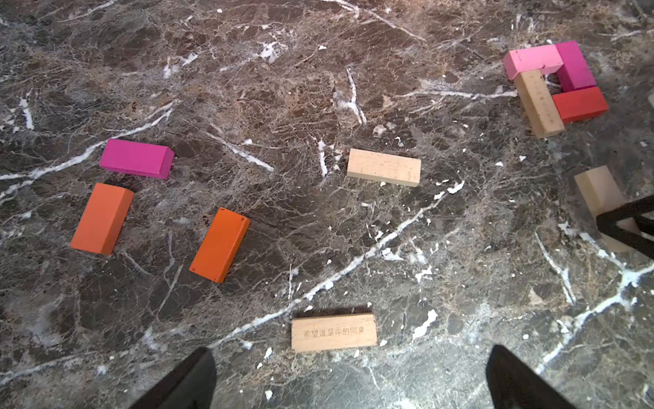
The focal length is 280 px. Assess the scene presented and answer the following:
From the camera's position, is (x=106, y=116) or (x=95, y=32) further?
(x=95, y=32)

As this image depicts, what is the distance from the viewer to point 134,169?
29.1 cm

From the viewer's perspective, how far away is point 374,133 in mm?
310

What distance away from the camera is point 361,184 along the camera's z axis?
0.969 feet

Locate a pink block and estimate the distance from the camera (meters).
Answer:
(532, 60), 0.311 meters

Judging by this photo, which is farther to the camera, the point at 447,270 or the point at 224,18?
the point at 224,18

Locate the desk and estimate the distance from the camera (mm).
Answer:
(387, 241), 279 mm

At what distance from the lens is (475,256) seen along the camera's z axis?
0.27 meters

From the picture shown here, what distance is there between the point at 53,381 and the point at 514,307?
420 millimetres

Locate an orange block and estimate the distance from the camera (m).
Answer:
(102, 219), 0.279 m

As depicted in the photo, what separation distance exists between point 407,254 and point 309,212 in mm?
107

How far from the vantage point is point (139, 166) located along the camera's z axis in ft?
0.95

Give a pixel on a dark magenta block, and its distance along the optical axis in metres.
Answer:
[574, 67], 0.308 metres

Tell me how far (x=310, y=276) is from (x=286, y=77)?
214 millimetres

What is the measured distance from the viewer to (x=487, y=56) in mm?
331

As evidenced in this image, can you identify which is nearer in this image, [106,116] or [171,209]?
[171,209]

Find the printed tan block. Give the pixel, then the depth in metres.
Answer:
(333, 333), 0.247 metres

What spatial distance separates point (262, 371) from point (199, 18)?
37.8cm

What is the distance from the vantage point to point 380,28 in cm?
34.5

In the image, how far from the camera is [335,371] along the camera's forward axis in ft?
0.83

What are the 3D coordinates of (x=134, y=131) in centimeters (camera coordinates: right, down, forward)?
(-20.6, -7.4, 31.8)

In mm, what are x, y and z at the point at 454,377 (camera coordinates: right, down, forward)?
(116, 147, 247)

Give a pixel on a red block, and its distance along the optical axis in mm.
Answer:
[580, 104], 295 mm
